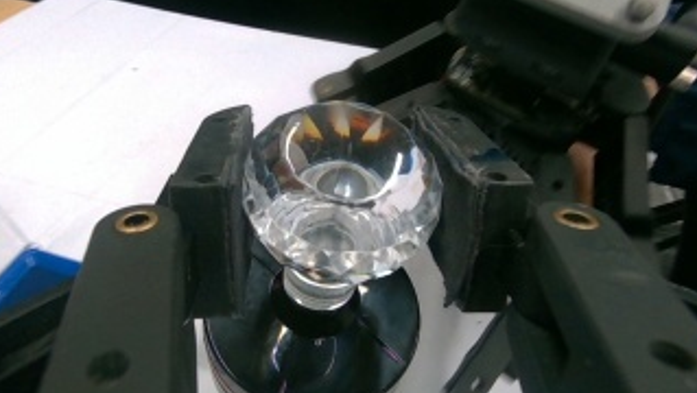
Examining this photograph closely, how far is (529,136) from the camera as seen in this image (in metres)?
0.17

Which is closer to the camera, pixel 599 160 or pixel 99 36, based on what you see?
pixel 599 160

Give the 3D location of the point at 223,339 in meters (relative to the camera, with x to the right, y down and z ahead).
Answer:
(-0.028, 0.032, 0.105)

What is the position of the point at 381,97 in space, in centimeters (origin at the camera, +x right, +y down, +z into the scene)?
(1.3, -3.9, 18.7)

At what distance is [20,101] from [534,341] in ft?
1.33

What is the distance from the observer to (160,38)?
0.45 metres

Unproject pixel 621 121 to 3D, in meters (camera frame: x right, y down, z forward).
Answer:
(0.089, -0.025, 0.161)

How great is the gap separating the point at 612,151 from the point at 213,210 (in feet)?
0.46

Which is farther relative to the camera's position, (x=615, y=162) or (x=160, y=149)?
(x=160, y=149)

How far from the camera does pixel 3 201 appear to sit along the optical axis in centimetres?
27.2

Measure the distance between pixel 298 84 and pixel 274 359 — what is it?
0.34 m

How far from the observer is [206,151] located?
8.7 cm

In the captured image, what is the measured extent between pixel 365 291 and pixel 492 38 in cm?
8.0

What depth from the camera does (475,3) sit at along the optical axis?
0.437ft

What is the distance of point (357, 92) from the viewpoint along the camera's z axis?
18.6cm

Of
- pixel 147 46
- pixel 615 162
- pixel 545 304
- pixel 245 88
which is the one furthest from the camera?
pixel 147 46

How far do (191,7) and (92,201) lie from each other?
795 mm

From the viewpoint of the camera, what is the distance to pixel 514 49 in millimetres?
134

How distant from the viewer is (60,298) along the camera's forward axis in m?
0.07

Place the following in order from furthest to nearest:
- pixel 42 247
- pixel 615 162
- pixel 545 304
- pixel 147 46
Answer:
pixel 147 46, pixel 42 247, pixel 615 162, pixel 545 304

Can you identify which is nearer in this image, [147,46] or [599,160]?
[599,160]

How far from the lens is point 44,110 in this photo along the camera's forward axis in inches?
13.44

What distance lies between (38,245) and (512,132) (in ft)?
0.82
